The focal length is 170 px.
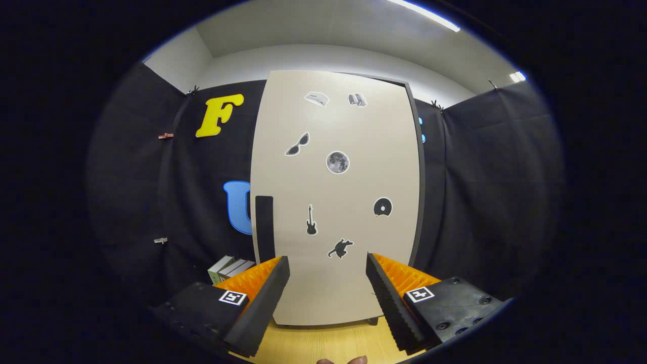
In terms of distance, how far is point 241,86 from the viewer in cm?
77.3

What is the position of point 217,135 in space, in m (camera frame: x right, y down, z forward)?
(-0.634, -0.349, 0.754)

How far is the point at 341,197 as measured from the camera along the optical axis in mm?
261

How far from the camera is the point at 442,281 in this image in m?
0.07

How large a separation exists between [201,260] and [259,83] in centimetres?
131.0

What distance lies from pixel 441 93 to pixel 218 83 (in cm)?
190.9

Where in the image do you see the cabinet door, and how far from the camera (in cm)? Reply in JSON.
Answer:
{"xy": [335, 202], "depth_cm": 25.9}

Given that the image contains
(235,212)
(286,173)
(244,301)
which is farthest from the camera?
(235,212)

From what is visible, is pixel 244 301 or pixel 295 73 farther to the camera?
pixel 295 73

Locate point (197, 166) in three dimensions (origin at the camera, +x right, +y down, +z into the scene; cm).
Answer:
(-76.0, -15.1, 73.8)

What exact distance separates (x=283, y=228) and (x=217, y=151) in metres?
0.81

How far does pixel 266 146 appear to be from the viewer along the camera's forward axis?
244 millimetres

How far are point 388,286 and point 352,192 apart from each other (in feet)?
0.62

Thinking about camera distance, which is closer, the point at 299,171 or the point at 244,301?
the point at 244,301

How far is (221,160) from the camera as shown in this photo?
0.75 metres

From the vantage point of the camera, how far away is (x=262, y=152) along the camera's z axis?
24.3cm

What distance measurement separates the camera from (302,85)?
25.2 centimetres

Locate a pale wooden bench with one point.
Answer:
(324, 344)

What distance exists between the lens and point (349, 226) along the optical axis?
0.858ft
